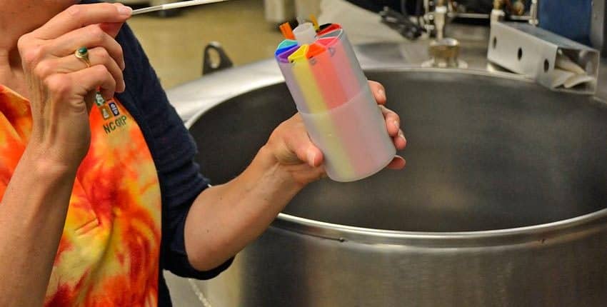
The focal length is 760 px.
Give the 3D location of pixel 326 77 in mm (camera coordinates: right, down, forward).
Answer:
(20, -64, 641)

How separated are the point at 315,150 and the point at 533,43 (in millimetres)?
712

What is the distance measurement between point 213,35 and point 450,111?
2766 mm

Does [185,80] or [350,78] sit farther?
[185,80]

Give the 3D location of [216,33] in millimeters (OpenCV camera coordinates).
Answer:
(-459, -637, 3998)

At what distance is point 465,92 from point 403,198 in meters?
0.22

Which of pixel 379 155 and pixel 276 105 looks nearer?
pixel 379 155

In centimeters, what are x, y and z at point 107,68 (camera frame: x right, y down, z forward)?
(-17, -8, 67)

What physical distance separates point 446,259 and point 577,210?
1.84ft

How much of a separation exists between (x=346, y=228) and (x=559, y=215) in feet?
2.00

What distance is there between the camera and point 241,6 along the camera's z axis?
14.7 ft

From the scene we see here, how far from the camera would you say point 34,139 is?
68 cm

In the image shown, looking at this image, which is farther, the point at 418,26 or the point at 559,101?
the point at 418,26

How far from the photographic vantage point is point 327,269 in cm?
84

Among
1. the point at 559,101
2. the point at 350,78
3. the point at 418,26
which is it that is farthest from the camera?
the point at 418,26

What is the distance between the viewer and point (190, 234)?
99 cm

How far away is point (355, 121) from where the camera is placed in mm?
675

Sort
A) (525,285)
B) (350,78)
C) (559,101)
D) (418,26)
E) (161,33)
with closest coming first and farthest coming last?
1. (350,78)
2. (525,285)
3. (559,101)
4. (418,26)
5. (161,33)

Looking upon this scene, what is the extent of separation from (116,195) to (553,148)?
763 mm

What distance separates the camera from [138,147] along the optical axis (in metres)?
0.91

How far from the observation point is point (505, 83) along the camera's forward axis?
1.30 metres

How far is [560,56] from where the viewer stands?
124cm

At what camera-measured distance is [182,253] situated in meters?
1.00
